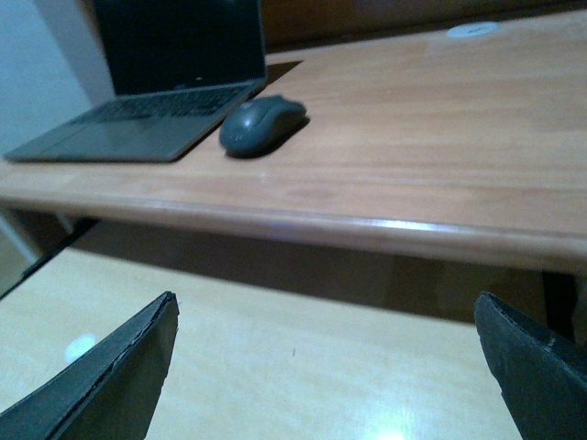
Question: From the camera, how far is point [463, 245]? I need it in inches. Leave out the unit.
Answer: 8.0

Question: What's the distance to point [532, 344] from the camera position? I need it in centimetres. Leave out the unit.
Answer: 7.8

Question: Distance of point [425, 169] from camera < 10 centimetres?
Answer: no

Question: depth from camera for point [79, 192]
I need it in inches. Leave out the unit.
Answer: 13.3

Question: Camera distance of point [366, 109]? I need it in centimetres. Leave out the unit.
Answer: 37.0

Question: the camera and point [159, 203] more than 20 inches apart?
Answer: no

